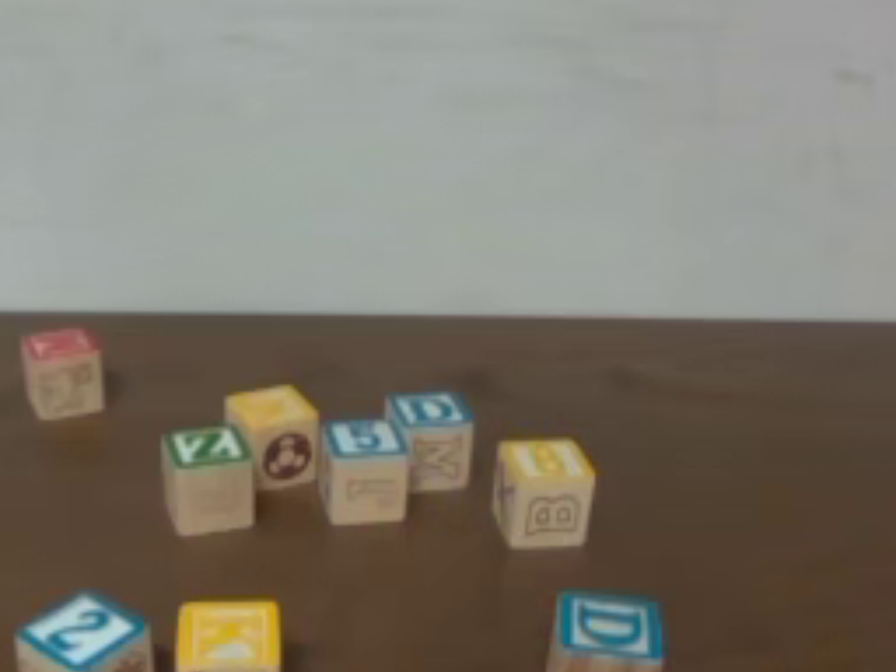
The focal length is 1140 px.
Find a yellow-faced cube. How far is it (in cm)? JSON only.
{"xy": [540, 488], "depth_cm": 42.5}
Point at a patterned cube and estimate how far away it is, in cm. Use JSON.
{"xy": [82, 649], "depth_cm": 33.3}
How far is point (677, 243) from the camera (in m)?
0.613
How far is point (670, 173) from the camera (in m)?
0.594
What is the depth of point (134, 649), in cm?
33.8
